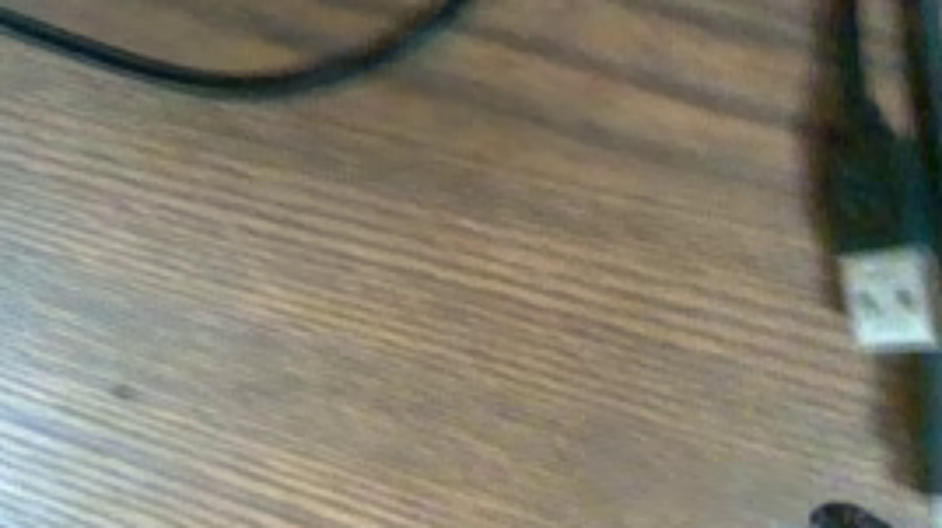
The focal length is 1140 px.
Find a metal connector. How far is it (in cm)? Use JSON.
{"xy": [894, 298], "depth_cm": 16.1}
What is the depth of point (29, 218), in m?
0.20
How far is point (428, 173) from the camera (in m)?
0.18
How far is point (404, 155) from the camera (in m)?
0.18
